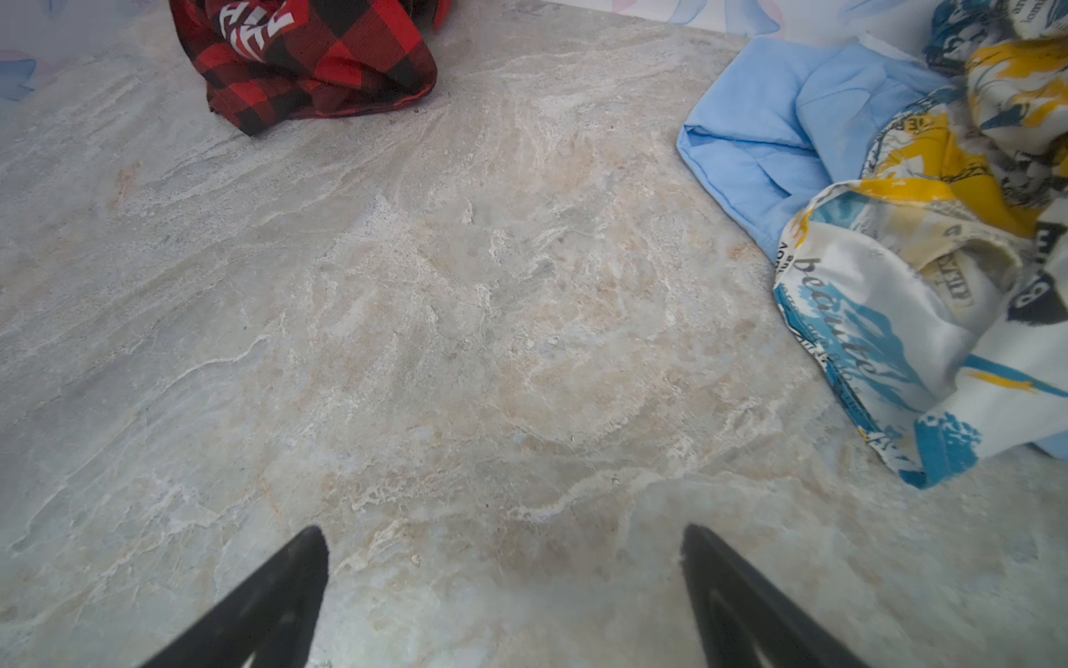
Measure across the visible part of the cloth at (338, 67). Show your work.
Actual size ≈ 21.5 cm
Edges: (196, 67), (435, 67)
Size in pixels = 435 − 196 = 239 px
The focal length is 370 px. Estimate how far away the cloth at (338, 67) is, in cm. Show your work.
Distance = focal length × actual size ÷ size in pixels = 370 × 21.5 ÷ 239 = 33.3 cm
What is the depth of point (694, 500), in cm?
21.7
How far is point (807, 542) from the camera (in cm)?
20.7
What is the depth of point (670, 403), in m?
0.242
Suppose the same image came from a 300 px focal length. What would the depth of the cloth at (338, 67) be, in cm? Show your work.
Distance = focal length × actual size ÷ size in pixels = 300 × 21.5 ÷ 239 = 27.0 cm
